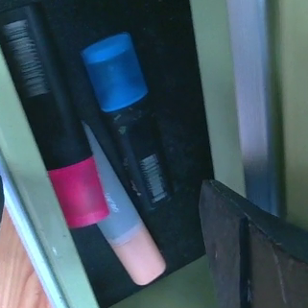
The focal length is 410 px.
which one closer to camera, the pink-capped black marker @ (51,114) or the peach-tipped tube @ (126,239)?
the pink-capped black marker
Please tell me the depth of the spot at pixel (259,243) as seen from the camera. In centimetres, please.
8.9cm
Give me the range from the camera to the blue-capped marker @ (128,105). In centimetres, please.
20.7cm
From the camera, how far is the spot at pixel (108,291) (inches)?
10.8in
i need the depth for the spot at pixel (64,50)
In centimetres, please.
19.6cm
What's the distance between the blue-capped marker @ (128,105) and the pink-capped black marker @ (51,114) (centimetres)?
4.5cm
